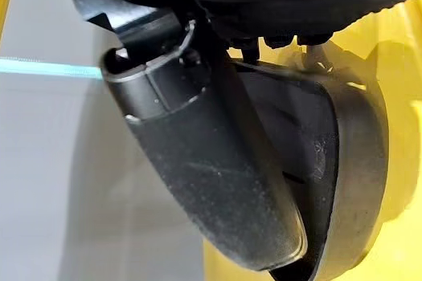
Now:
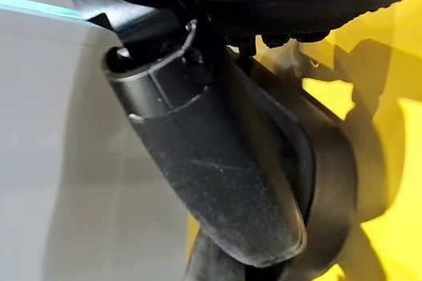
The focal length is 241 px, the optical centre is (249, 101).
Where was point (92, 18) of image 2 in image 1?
on the gripper
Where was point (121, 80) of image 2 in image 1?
on the gripper
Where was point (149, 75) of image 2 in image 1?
on the gripper
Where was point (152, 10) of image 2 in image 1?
on the gripper
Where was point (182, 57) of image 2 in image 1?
on the gripper
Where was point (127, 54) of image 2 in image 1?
on the gripper
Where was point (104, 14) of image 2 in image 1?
on the gripper
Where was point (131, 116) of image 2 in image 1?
on the gripper
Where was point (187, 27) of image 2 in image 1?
on the gripper
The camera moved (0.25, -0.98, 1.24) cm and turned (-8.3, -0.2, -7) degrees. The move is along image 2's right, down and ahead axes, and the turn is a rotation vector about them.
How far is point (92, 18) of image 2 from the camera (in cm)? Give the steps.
Same point in image 1: it moves with the camera, so can't triangulate
Depth by eye ≈ 5.5 cm
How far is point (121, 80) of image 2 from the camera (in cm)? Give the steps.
Same point in image 1: it moves with the camera, so can't triangulate
Depth by eye ≈ 5.5 cm
